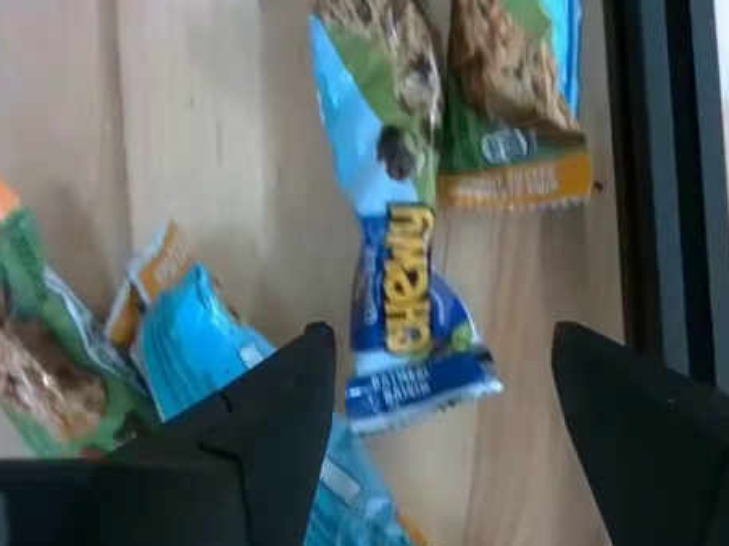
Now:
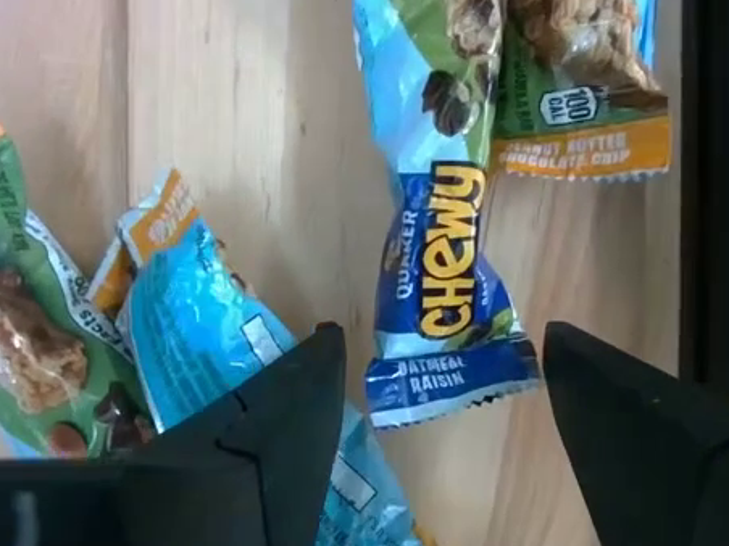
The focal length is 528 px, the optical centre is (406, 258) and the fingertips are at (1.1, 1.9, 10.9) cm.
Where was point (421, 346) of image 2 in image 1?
[389, 362]
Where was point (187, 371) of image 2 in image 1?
[192, 391]
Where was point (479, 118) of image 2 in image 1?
[425, 164]
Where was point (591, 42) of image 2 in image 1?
[517, 92]
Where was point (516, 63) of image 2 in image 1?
[458, 110]
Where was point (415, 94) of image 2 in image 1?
[370, 146]
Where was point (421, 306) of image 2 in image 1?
[386, 329]
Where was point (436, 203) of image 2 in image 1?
[392, 240]
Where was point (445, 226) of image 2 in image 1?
[401, 258]
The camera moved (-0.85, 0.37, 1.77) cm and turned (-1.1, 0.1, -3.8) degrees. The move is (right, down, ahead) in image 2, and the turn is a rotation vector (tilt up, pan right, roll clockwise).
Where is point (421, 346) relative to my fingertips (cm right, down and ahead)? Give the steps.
Match in image 1: (389, 362)
Lens distortion: small
Corrected for the turn = (389, 362) rotated by (1.1, -0.1, 3.8) degrees = (382, 350)
Parallax in x = 382 - 421 = -39 px
Pixels from centre = 382 - 406 = -24 px
Depth = (focal length * move right - pixels from centre * move ahead) / parallax = (528 * (-0.85) - (-24) * 1.77) / (-39) = (-448.8 - (-42.48)) / (-39) = -406.32 / (-39) = 10.4 cm
Right of the camera = (x - centre x) * depth / focal length = (421 - 406) * 10.4 / 528 = 0.3 cm
Down from the camera = (y - centre y) * depth / focal length = (346 - 258) * 10.4 / 528 = 1.7 cm
Offset = (right, down, depth) - fingertips = (0.3, 1.7, 10.4) - (1.1, 1.9, 10.9) = (-0.8, -0.2, -0.5) cm
Between the fingers? yes
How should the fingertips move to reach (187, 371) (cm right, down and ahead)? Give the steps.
Match in image 1: (192, 391)
Lens distortion: small
Corrected for the turn = (192, 391) rotated by (1.1, -0.1, 3.8) degrees = (184, 366)
Parallax in y = 366 - 371 = -5 px, too small to triangulate
Depth: about 9.7 cm
Right of the camera = (x - centre x) * depth / focal length = (187 - 406) * 9.7 / 528 = -4.0 cm
Down from the camera = (y - centre y) * depth / focal length = (371 - 258) * 9.7 / 528 = 2.1 cm
Offset = (right, down, depth) - fingertips = (-4.0, 2.1, 9.7) - (1.1, 1.9, 10.9) = (-5.1, 0.2, -1.2) cm
Between the fingers? no
